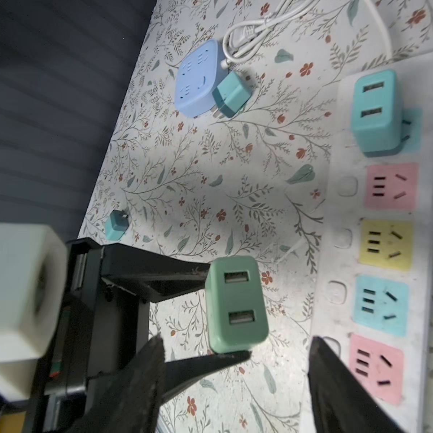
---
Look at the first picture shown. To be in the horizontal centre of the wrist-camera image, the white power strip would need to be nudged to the left.
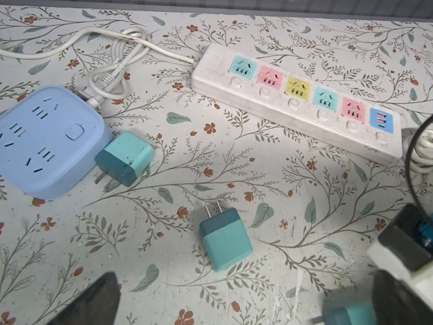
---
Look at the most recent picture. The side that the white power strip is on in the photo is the right.
